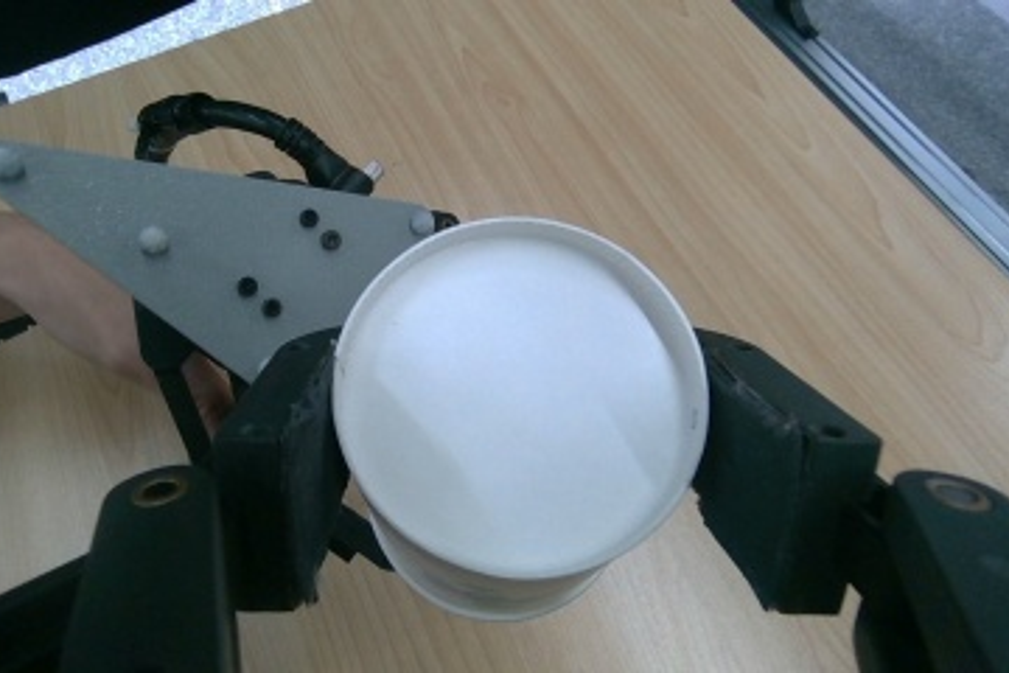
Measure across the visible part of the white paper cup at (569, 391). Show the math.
Physical size ~ 4.9 cm
Opposite edges: (356, 477), (695, 342)
Size in the image = sqrt((695 - 356)**2 + (477 - 342)**2) = 365 px
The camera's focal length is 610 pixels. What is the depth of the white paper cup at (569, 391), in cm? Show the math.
Depth = focal length * physical size / size in the image = 610 * 4.9 / 365 = 8.2 cm
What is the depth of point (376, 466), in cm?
7.9
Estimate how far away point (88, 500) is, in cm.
32.1
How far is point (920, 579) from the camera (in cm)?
5.5
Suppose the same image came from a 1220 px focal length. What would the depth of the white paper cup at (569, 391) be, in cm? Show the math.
Depth = focal length * physical size / size in the image = 1220 * 4.9 / 365 = 16.4 cm
